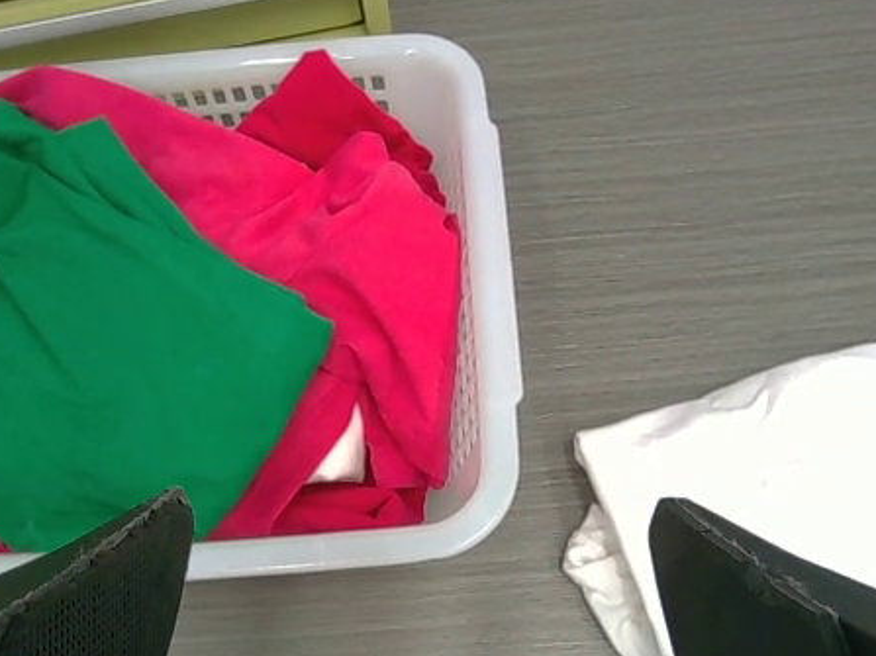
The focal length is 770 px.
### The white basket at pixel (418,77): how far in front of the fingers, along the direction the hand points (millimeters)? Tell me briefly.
298 millimeters more.

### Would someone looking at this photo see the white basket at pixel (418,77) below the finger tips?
No.

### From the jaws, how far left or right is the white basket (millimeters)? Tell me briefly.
Around 7 millimeters to the left.

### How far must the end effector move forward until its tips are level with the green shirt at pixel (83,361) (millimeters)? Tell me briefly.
The green shirt: 147 millimeters.

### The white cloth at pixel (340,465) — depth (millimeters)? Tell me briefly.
Estimated at 354 millimeters.

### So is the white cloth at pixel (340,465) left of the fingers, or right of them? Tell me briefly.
The answer is left.

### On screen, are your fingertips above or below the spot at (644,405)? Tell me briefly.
The fingertips appear below the spot at (644,405) in the 2D image.

